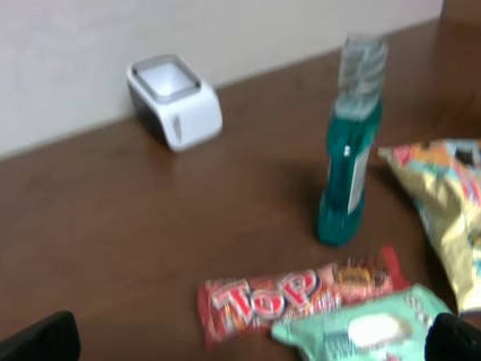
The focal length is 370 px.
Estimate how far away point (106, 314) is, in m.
0.304
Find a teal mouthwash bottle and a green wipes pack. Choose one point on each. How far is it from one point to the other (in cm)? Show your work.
Teal mouthwash bottle: pixel (356, 114), depth ≈ 27.0 cm
Green wipes pack: pixel (361, 343), depth ≈ 23.5 cm
Gap in the image plane ≈ 15.6 cm
Depth gap = 27.0 − 23.5 = 3.5 cm
Straight-line distance = √(gap in the image plane² + depth gap²) = √(15.6² + 3.5²) = 16.0 cm
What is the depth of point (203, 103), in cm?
48.3
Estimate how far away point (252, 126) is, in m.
0.534
